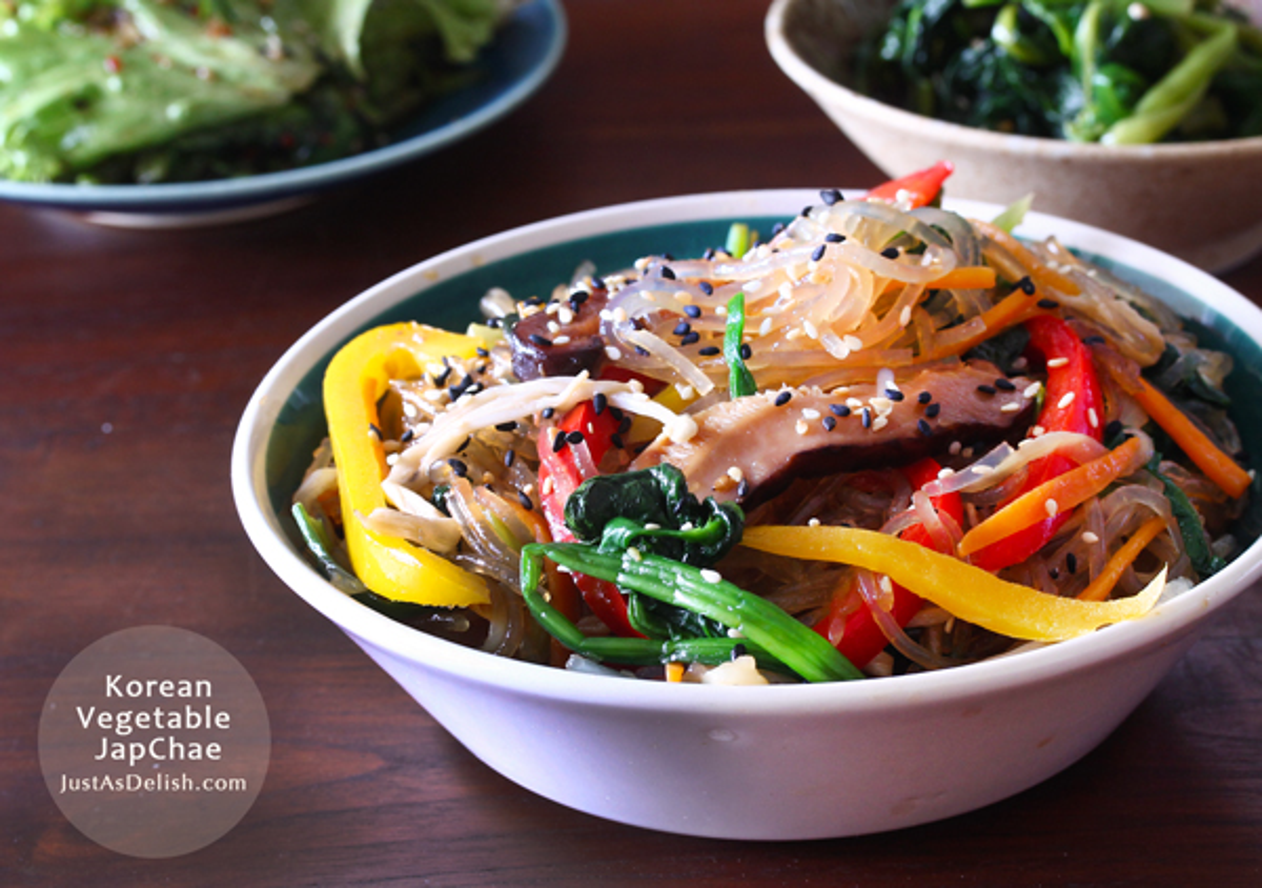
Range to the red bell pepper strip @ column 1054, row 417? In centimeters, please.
26.7cm
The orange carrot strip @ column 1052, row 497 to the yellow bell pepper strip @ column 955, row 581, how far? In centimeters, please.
2.5cm
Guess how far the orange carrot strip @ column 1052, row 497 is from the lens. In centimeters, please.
25.1cm
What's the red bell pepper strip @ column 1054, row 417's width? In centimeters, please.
1.1cm
